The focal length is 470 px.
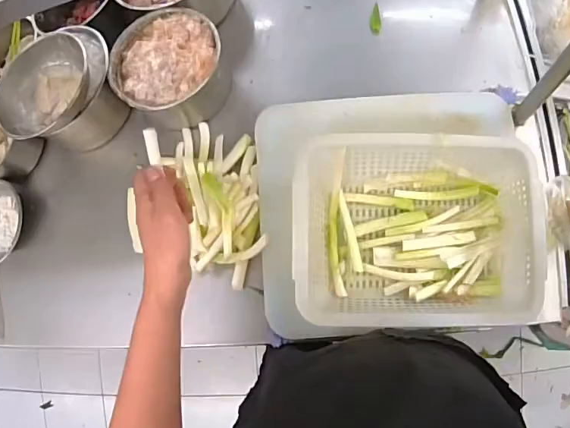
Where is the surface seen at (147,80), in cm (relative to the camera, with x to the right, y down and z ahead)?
(-20.6, -20.4, 66.2)

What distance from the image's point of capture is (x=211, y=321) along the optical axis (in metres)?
0.70

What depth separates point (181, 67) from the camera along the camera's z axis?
0.65m

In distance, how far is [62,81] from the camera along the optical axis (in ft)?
2.20

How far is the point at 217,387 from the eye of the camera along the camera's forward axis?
1523mm

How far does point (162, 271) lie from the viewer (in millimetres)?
458

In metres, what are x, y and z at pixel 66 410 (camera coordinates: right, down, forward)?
(-0.931, 0.802, 1.678)

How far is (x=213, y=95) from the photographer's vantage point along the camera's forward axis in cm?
72.8

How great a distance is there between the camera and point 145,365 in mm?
438

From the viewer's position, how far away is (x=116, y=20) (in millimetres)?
713

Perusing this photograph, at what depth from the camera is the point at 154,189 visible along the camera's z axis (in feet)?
1.55
